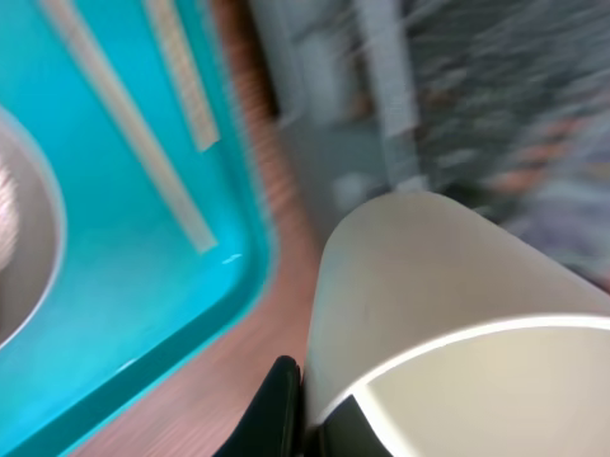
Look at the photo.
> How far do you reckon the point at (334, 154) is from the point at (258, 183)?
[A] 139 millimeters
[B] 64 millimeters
B
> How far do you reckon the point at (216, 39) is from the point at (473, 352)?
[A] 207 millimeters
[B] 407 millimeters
A
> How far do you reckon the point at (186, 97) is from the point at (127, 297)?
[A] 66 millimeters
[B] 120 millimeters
B
